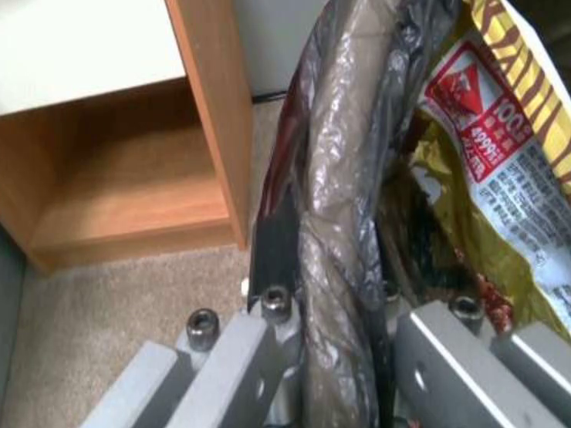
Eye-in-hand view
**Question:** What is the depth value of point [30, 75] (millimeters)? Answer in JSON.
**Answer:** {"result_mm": 424}

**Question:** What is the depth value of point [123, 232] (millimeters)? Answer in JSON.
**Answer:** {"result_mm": 651}

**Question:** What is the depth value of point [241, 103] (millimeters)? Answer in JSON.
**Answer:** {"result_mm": 733}

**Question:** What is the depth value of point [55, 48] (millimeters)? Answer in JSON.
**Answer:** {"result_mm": 403}

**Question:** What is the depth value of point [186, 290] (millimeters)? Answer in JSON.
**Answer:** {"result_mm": 657}

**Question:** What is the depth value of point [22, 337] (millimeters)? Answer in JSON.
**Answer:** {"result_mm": 651}

